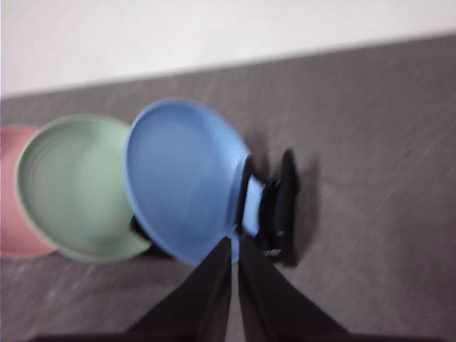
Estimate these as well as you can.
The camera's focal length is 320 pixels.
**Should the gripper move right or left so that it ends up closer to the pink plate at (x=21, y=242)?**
left

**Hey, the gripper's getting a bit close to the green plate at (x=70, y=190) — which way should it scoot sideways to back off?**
right

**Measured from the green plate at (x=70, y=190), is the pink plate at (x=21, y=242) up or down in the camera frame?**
down

